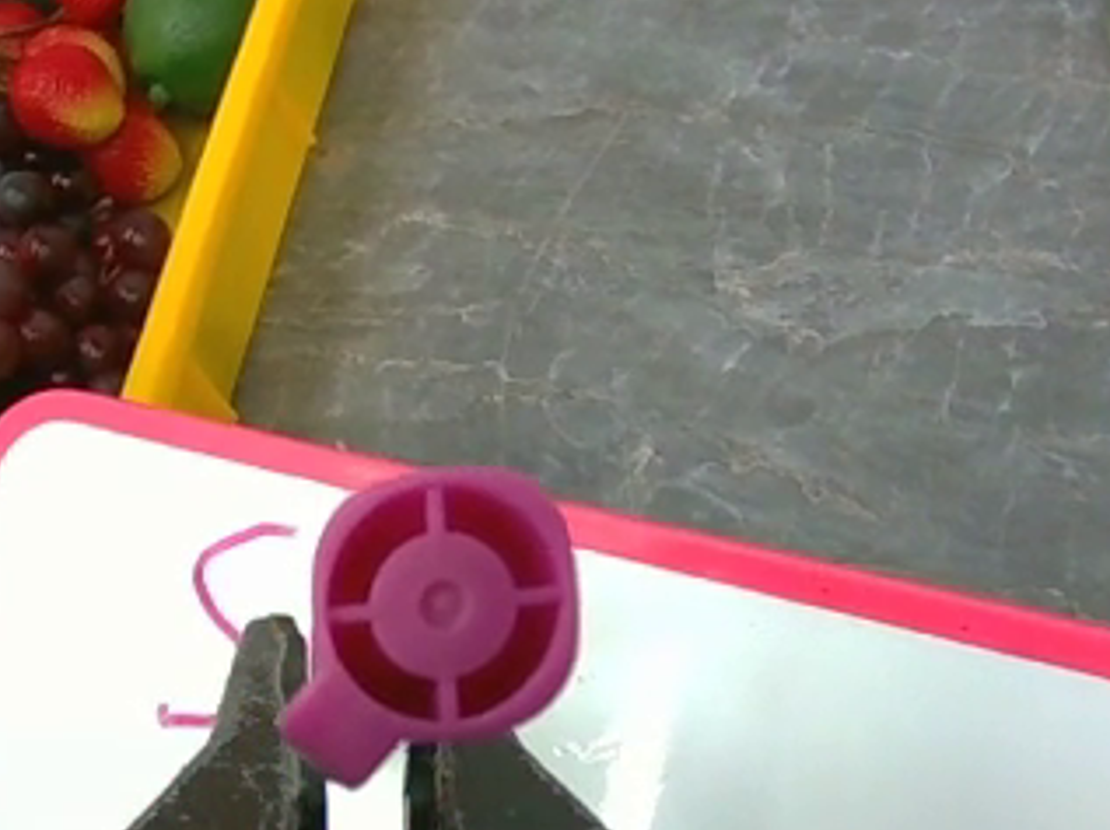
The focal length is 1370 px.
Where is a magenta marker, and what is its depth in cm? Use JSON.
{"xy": [442, 565], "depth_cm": 9.0}
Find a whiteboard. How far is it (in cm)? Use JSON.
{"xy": [807, 737], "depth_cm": 18.3}
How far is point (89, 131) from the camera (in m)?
0.49
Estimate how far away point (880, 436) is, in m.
0.38
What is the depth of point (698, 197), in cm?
45.1
